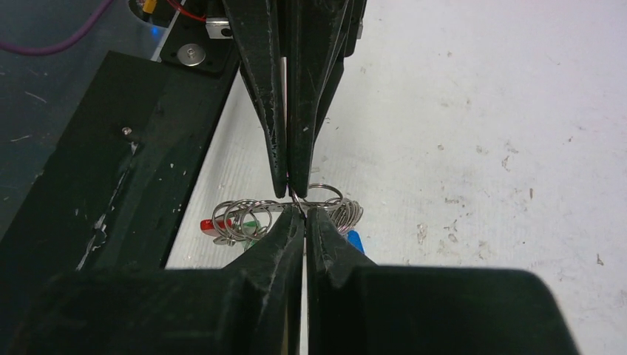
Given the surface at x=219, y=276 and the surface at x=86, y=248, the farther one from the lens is the surface at x=86, y=248.
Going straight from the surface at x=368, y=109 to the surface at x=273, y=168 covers 25.2 centimeters.
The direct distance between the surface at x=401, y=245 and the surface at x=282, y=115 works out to 22.7 centimeters.
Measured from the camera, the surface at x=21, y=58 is 33.1 centimeters away.
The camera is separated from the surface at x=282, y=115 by 12.6 centimeters.
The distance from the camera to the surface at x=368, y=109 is 36.1 centimeters.
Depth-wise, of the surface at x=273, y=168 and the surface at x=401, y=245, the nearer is the surface at x=273, y=168.
